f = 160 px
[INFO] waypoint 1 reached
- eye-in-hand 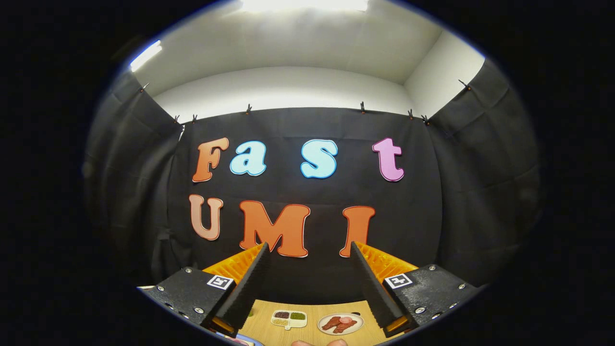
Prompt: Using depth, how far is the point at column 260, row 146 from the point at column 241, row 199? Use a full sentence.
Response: distance from the point at column 260, row 146 to the point at column 241, row 199 is roughly 34.5 cm

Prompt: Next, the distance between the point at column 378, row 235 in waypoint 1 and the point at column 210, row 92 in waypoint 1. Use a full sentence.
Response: The point at column 378, row 235 in waypoint 1 and the point at column 210, row 92 in waypoint 1 sit about 240.8 cm from each other.

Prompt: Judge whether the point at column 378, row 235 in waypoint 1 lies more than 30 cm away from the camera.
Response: yes

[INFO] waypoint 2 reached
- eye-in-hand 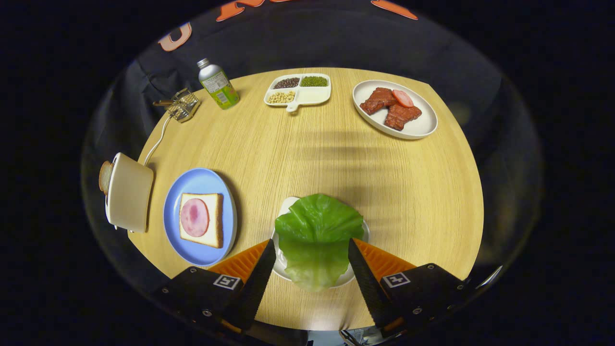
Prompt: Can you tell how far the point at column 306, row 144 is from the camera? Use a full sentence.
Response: The camera sees the point at column 306, row 144 at a depth of 27.7 cm.

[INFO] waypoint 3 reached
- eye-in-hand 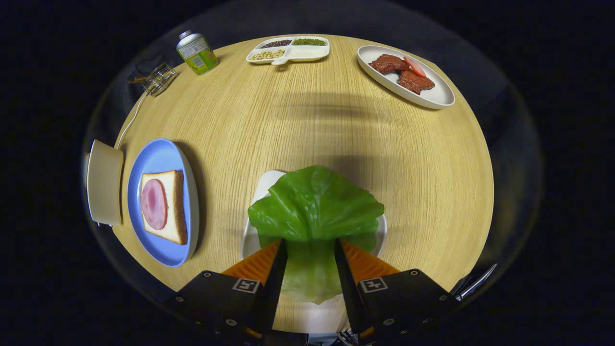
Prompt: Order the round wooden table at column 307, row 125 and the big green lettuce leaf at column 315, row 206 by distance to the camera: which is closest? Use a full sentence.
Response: The nearer to the camera, of the round wooden table at column 307, row 125 and the big green lettuce leaf at column 315, row 206, is the big green lettuce leaf.

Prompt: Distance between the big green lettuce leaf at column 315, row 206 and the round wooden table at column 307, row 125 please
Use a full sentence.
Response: The big green lettuce leaf at column 315, row 206 and the round wooden table at column 307, row 125 sit about 10.9 cm from each other.

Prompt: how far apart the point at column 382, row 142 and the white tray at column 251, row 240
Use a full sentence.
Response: The vector from the point at column 382, row 142 to the white tray at column 251, row 240 has a length of 19.6 cm.

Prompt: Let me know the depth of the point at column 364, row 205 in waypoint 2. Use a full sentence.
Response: The point at column 364, row 205 in waypoint 2 is at a depth of 22.5 cm.

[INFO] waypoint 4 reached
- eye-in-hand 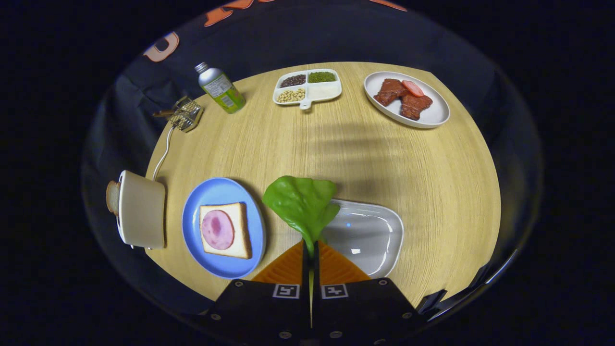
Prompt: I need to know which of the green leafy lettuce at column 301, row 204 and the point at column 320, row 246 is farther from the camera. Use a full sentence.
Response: In this photo, of the green leafy lettuce at column 301, row 204 and the point at column 320, row 246, the more distant one is the green leafy lettuce at column 301, row 204.

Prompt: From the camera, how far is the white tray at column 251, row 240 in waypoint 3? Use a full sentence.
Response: The camera sees the white tray at column 251, row 240 in waypoint 3 at a depth of 14.9 cm.

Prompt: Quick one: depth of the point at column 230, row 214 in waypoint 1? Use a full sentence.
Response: The camera sees the point at column 230, row 214 in waypoint 1 at a depth of 74.5 cm.

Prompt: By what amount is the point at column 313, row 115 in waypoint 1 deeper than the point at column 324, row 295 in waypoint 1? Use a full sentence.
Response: The offset in depth of the point at column 313, row 115 in waypoint 1 relative to the point at column 324, row 295 in waypoint 1 is 27.1 cm.

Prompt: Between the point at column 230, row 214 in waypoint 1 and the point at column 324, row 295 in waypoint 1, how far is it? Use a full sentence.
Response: In the real scene, the point at column 324, row 295 in waypoint 1 and the point at column 230, row 214 in waypoint 1 are separated by 70.5 cm, point to point.

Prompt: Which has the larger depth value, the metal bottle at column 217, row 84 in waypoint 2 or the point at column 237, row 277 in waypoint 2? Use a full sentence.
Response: Between the metal bottle at column 217, row 84 in waypoint 2 and the point at column 237, row 277 in waypoint 2, the more distant from the lens is the metal bottle at column 217, row 84 in waypoint 2.

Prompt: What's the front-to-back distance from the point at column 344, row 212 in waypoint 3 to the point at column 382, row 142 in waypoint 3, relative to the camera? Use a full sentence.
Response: The point at column 382, row 142 in waypoint 3 is farther from the camera than the point at column 344, row 212 in waypoint 3 by 3.5 cm.

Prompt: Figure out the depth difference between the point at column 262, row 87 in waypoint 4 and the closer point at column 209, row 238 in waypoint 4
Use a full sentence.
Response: With the point at column 209, row 238 in waypoint 4 set to zero depth, the point at column 262, row 87 in waypoint 4 sits at 15.9 cm.

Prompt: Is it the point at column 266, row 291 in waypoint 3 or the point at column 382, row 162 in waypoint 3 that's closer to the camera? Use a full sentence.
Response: The nearer to the camera, of the point at column 266, row 291 in waypoint 3 and the point at column 382, row 162 in waypoint 3, is the point at column 266, row 291 in waypoint 3.

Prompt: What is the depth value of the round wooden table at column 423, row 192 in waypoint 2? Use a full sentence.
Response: Along the camera's viewing axis, the round wooden table at column 423, row 192 in waypoint 2 is 21.9 cm out.

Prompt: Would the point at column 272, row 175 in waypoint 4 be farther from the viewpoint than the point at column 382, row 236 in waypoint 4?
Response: yes

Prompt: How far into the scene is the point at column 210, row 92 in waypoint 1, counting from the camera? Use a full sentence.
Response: The point at column 210, row 92 in waypoint 1 is at a depth of 141.7 cm.

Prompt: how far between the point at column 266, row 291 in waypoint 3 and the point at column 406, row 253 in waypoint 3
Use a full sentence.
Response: Between the point at column 266, row 291 in waypoint 3 and the point at column 406, row 253 in waypoint 3, the distance is 16.2 cm.

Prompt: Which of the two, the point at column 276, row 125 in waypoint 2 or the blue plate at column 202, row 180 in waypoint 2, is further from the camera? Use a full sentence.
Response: Given the point at column 276, row 125 in waypoint 2 and the blue plate at column 202, row 180 in waypoint 2, the farther one from the lens is the point at column 276, row 125 in waypoint 2.

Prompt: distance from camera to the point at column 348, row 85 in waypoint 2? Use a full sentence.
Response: From where the picture was taken, the point at column 348, row 85 in waypoint 2 is about 33.5 cm away.

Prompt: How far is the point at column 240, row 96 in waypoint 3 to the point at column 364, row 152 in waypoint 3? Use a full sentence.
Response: Taking depth into account, the point at column 240, row 96 in waypoint 3 and the point at column 364, row 152 in waypoint 3 are 20.2 cm apart.

